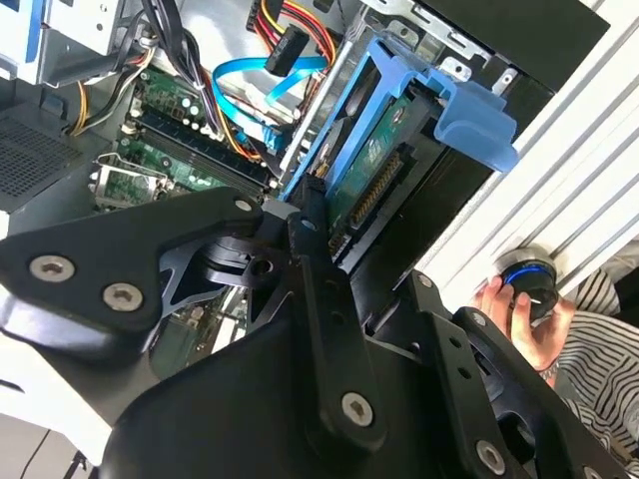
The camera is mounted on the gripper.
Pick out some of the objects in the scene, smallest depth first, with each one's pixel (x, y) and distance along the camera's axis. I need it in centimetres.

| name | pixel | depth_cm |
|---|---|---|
| black power connector | [291, 46] | 19.0 |
| black cable bundle | [128, 40] | 28.2 |
| black cable bundle | [181, 48] | 28.3 |
| green motherboard | [168, 95] | 36.8 |
| black cable bundle | [108, 109] | 37.2 |
| green motherboard | [141, 174] | 39.7 |
| green motherboard | [191, 329] | 47.0 |

